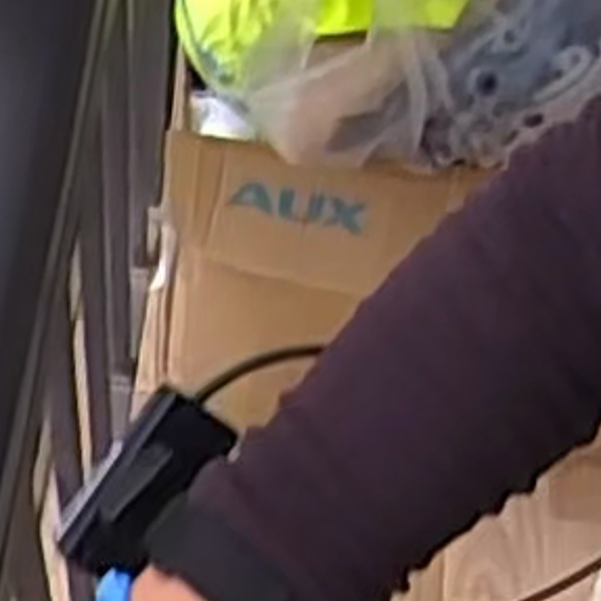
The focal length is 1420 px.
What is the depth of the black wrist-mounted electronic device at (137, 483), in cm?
48.3
